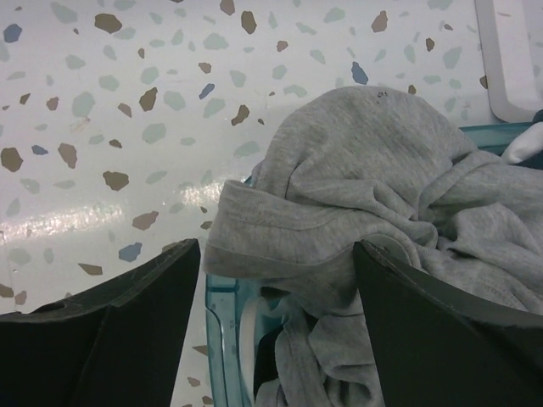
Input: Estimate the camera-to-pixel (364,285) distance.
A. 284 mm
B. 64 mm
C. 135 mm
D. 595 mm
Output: C
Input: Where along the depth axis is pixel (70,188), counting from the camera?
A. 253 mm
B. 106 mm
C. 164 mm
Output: A
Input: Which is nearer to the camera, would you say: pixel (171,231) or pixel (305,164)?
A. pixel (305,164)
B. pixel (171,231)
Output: A
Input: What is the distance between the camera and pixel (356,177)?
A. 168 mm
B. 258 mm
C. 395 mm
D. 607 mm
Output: A
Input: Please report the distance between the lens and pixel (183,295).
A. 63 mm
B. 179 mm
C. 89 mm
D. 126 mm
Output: D
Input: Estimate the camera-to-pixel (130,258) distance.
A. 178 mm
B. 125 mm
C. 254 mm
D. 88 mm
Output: C
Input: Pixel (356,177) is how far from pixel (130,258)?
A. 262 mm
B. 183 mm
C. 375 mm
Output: B
